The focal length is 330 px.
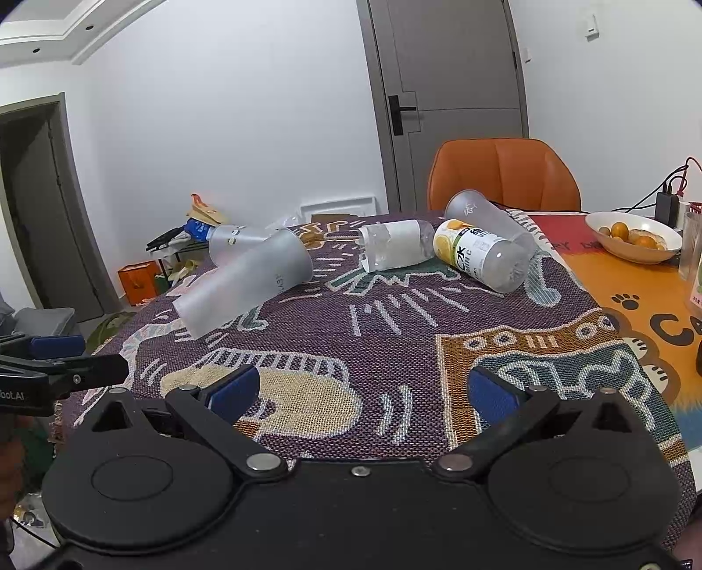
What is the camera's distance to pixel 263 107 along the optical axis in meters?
1.671

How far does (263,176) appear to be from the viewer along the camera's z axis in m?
1.881

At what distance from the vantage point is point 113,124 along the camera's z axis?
170.3 centimetres

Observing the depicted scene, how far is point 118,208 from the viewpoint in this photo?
2028mm

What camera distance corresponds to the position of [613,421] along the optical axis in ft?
0.214

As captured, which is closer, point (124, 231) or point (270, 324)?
point (270, 324)

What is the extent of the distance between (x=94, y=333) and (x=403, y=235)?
9.348 ft

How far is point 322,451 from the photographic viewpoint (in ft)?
0.712

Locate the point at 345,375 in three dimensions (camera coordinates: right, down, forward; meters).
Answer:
(-0.013, 0.076, 0.288)

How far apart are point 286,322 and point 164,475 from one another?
34.2 centimetres

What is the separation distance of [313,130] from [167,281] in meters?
1.455

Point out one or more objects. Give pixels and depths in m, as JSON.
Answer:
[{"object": "orange mat", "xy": [636, 298], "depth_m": 0.310}]

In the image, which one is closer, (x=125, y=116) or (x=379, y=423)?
(x=379, y=423)

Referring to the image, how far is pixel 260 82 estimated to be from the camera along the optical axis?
62.87 inches

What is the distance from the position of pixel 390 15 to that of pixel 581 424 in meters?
2.023

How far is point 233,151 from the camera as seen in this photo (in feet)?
5.940

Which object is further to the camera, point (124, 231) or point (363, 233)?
point (124, 231)

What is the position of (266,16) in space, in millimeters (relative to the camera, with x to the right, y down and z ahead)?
(-555, -1641, 1378)
